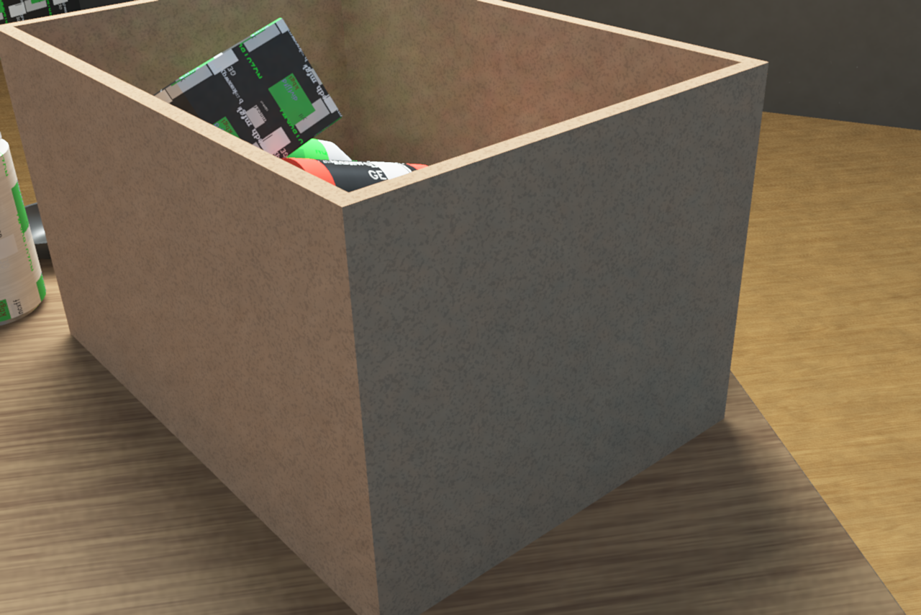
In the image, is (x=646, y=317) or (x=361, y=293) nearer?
(x=361, y=293)

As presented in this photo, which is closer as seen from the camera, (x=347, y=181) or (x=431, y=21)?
(x=347, y=181)

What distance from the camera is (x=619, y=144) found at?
1.487ft

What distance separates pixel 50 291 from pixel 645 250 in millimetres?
503

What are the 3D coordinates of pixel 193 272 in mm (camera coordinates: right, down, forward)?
(-132, -17, 498)

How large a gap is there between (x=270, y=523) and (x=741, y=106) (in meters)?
0.33

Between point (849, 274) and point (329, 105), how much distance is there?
214.9 cm

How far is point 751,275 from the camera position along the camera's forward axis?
246.7 centimetres

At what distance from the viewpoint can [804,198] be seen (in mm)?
2864

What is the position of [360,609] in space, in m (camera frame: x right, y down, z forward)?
(-0.048, 0.144, 0.479)

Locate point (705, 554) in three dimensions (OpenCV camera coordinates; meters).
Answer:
(0.125, 0.126, 0.514)

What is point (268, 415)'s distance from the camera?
0.49 m

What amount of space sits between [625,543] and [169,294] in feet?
0.90

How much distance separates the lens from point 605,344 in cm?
50.3

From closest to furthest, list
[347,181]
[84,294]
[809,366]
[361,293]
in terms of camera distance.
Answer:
[361,293] < [347,181] < [84,294] < [809,366]

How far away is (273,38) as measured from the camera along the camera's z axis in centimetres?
55.0

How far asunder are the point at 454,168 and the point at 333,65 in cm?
42.1

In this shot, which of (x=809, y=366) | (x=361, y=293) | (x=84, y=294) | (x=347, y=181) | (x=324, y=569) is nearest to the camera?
(x=361, y=293)

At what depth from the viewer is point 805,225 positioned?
106.53 inches

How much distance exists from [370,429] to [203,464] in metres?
0.21

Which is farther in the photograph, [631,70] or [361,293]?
[631,70]

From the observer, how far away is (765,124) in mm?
3412

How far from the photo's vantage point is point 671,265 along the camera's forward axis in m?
0.52
